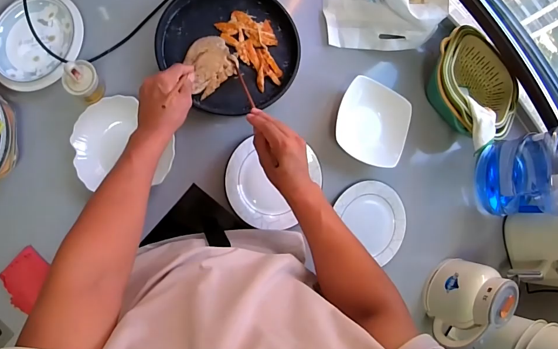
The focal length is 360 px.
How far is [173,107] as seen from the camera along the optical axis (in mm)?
495

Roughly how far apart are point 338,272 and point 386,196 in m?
0.319

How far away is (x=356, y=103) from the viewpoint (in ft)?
2.301

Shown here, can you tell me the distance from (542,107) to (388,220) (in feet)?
1.540

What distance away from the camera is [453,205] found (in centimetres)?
81.8

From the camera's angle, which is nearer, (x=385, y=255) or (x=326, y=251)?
(x=326, y=251)

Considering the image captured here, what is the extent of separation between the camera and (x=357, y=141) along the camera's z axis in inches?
28.14

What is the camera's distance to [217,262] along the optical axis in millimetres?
456

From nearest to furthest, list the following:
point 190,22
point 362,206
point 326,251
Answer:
point 326,251 < point 190,22 < point 362,206

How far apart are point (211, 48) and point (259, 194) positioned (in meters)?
0.294

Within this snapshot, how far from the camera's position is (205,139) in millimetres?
654

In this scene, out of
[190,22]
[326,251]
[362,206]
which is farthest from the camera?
[362,206]

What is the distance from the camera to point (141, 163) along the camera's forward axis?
44.5cm

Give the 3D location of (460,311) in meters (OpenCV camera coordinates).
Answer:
(0.406, 0.310, 0.678)

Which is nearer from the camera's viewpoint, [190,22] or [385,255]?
[190,22]

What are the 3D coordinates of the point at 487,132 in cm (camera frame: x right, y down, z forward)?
(44.0, -6.3, 65.8)

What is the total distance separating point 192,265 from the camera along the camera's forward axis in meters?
0.446

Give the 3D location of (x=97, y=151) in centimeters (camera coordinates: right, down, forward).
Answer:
(-31.4, -3.3, 57.2)

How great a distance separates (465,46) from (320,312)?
2.312ft

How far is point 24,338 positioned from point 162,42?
0.553m

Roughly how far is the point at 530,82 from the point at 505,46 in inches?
4.28

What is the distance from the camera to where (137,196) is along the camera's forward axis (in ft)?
1.383
